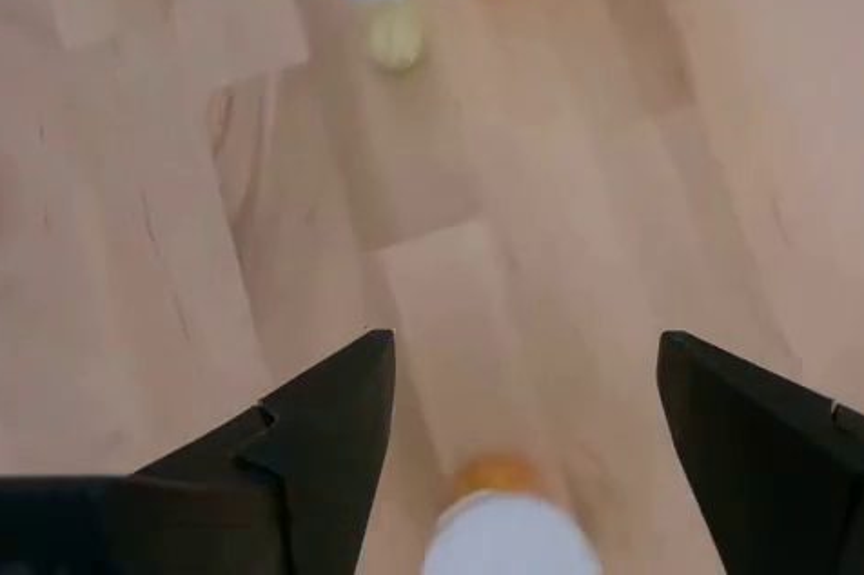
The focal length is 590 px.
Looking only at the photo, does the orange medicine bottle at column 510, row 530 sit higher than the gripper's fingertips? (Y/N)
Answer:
N.
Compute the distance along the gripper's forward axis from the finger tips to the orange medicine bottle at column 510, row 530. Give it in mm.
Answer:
19 millimetres ahead.
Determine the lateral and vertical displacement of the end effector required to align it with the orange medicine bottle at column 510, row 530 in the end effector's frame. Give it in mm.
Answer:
It's 2 millimetres left and 63 millimetres down in the gripper's frame.
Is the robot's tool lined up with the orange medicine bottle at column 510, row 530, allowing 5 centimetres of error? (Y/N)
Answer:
N
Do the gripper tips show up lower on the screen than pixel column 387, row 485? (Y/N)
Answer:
N.
